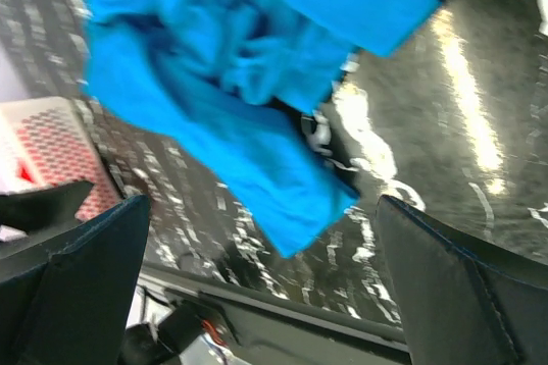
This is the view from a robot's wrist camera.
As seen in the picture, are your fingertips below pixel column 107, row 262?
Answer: no
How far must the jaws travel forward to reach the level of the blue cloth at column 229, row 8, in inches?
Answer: 6.6 inches
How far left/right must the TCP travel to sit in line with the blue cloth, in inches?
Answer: 0.9 inches left
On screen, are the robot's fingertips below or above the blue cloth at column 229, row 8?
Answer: below
